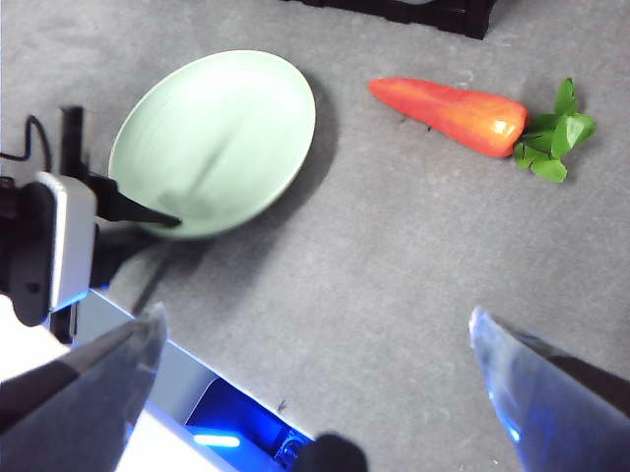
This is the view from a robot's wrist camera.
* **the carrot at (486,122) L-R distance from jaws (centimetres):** right: 11.8
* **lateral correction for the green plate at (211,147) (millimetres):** left: 106
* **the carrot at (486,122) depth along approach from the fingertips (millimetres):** 211
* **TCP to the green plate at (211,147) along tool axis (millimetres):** 312
